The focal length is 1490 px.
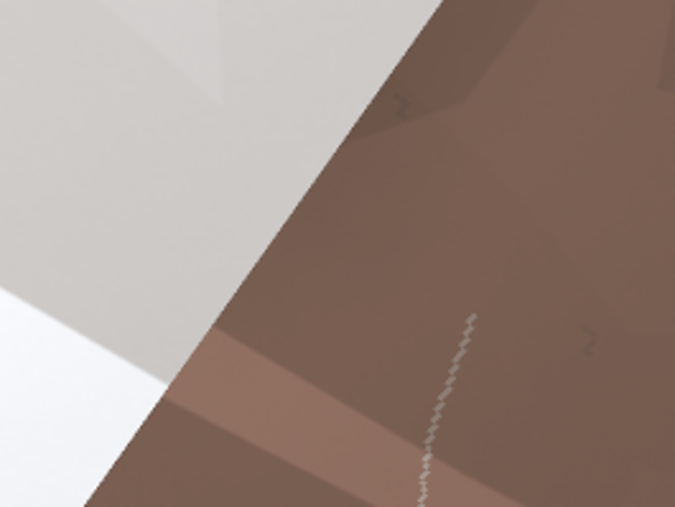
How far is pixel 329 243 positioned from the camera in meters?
0.179

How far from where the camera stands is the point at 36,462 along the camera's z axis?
0.119 meters

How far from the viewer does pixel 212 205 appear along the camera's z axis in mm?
111

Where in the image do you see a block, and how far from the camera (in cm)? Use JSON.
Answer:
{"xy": [39, 39], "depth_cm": 10.4}

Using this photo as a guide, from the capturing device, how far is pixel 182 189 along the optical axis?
0.361ft

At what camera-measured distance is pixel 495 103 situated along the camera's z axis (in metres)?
0.174

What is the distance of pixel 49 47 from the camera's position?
0.104 m

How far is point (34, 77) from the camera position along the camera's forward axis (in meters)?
0.105
